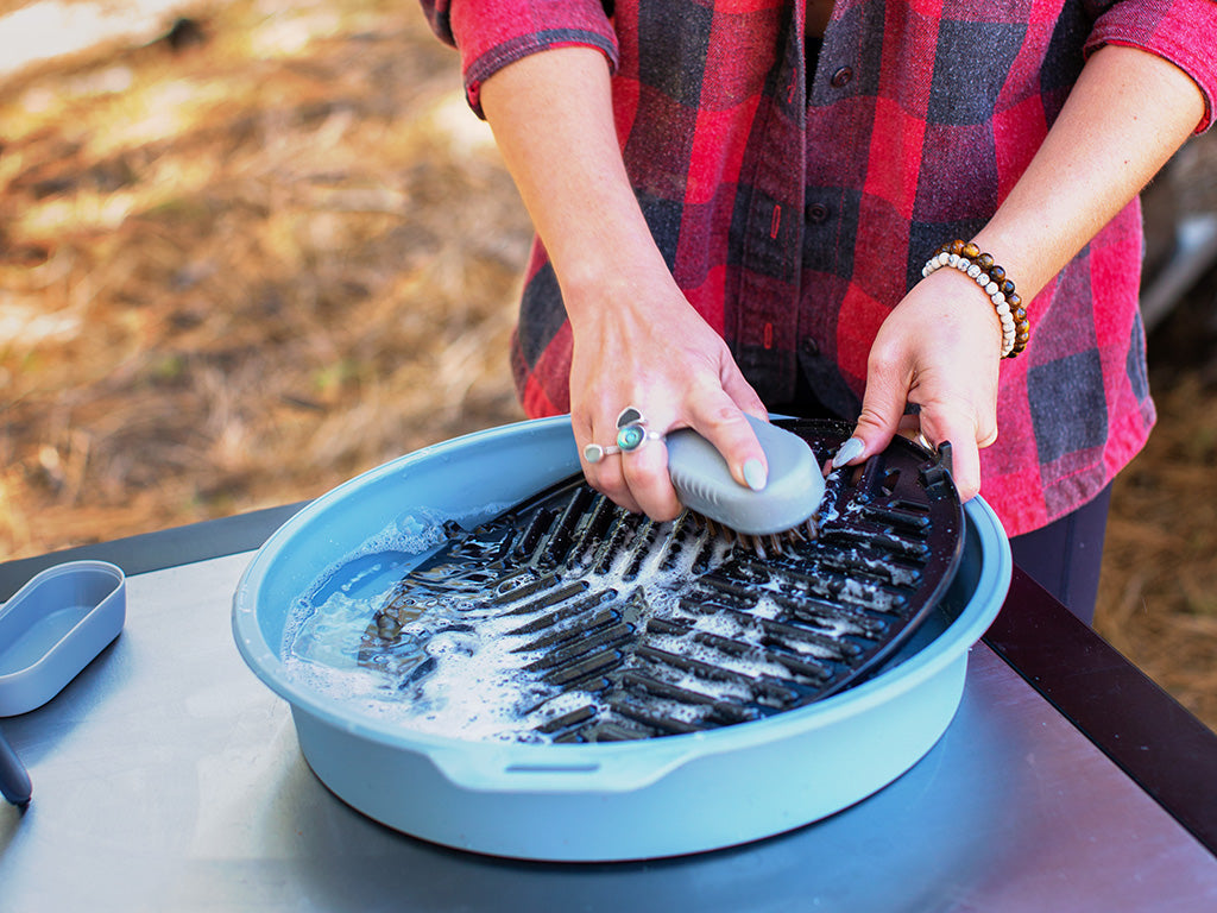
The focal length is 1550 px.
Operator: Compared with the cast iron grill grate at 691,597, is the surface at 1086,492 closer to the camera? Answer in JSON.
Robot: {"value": false}
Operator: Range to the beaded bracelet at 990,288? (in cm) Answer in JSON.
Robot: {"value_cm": 86.8}
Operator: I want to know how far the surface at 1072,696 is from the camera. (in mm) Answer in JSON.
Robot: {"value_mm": 781}
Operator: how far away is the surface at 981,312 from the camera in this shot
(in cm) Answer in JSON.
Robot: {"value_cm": 86.5}
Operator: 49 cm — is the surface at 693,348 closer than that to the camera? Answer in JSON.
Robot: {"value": false}
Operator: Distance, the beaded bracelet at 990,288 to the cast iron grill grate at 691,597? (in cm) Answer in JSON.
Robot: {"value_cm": 25.1}
